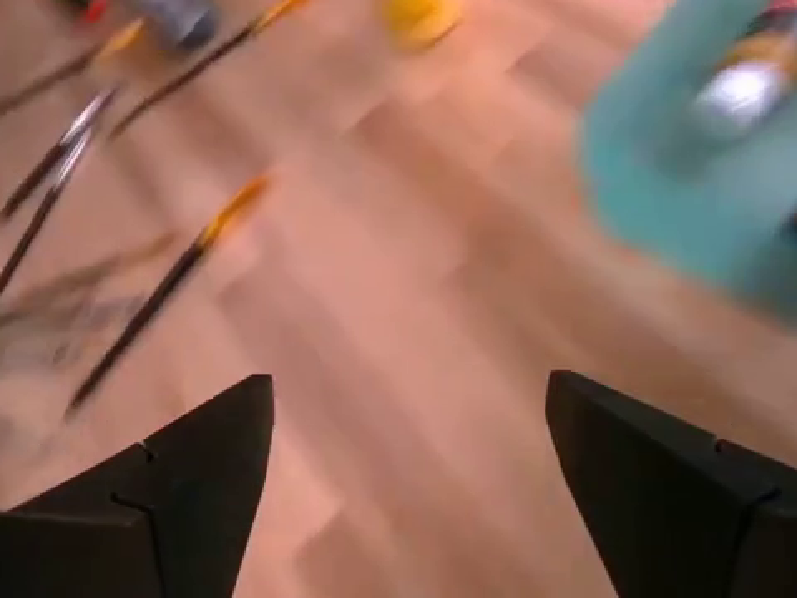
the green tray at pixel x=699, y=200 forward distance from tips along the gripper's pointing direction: 15.9 cm
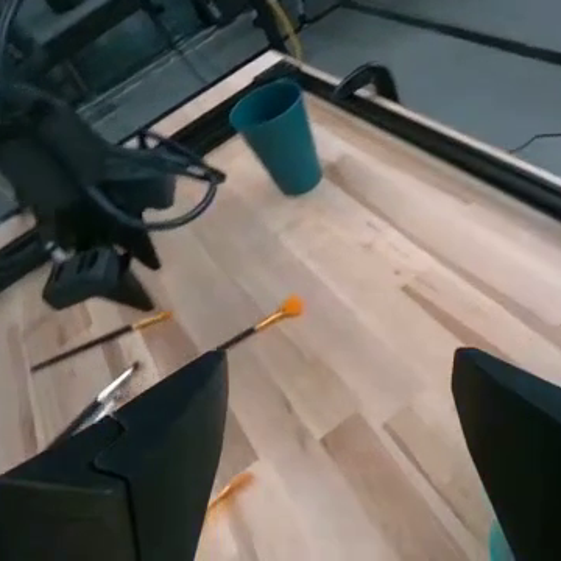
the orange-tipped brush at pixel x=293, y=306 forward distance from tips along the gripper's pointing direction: 34.2 cm
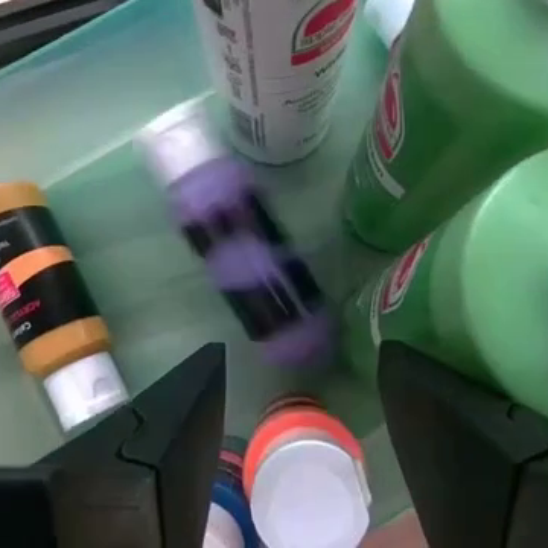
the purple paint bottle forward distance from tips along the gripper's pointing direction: 7.4 cm
